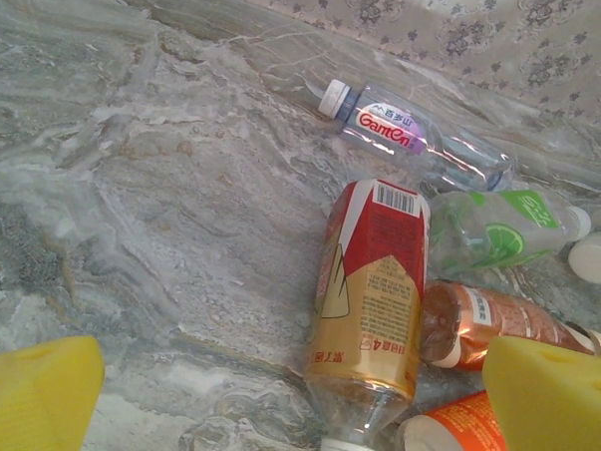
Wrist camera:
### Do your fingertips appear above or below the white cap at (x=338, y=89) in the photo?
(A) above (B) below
B

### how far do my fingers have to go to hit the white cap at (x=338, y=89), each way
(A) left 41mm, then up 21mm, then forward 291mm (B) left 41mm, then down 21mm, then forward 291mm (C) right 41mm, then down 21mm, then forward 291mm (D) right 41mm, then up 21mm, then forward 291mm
D

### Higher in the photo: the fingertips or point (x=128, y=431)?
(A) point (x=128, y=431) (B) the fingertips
B

